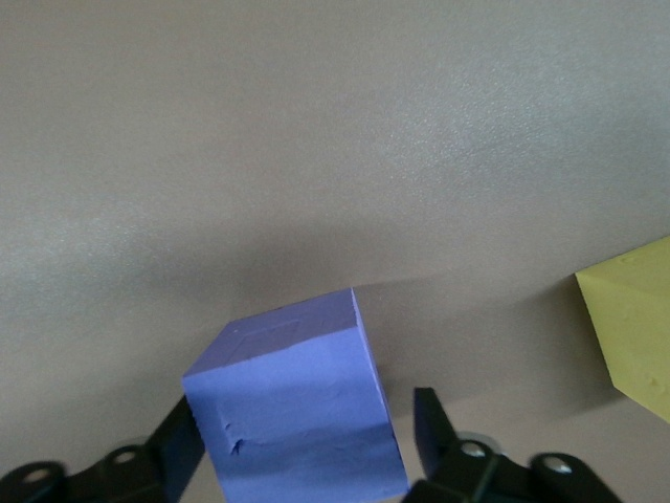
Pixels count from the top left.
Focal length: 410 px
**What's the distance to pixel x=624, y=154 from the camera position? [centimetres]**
17.6 cm.

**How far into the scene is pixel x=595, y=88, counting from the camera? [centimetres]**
About 17.3 cm from the camera.

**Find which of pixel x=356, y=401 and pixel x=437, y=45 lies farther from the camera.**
It would be pixel x=437, y=45.

